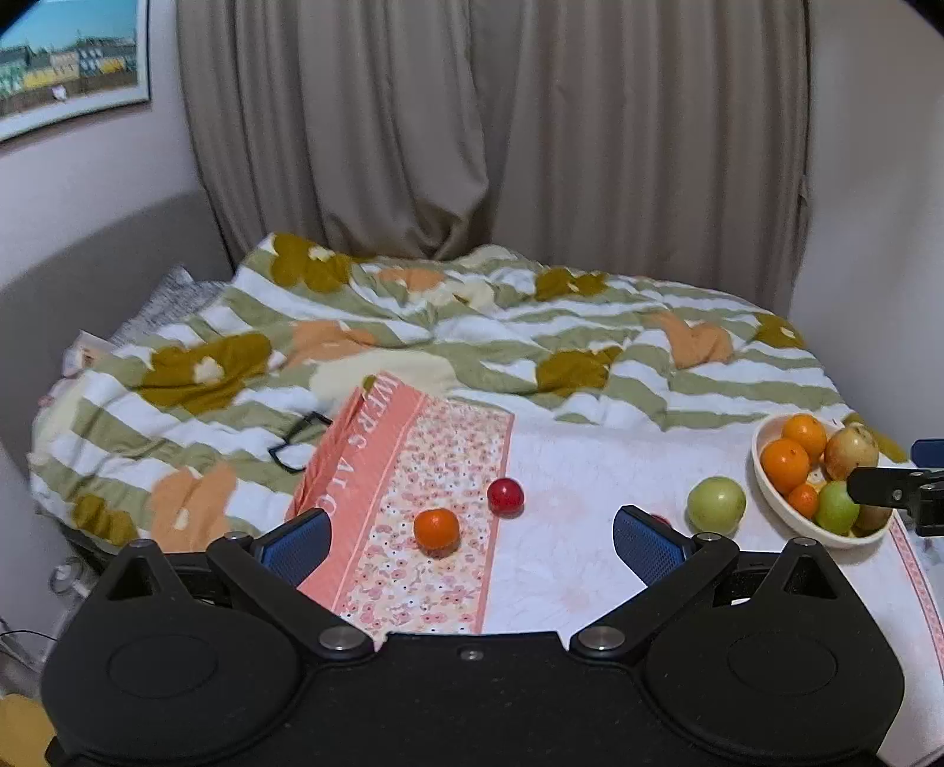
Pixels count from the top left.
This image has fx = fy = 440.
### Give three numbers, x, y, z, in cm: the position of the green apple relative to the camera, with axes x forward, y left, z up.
(32.9, -20.8, -8.0)

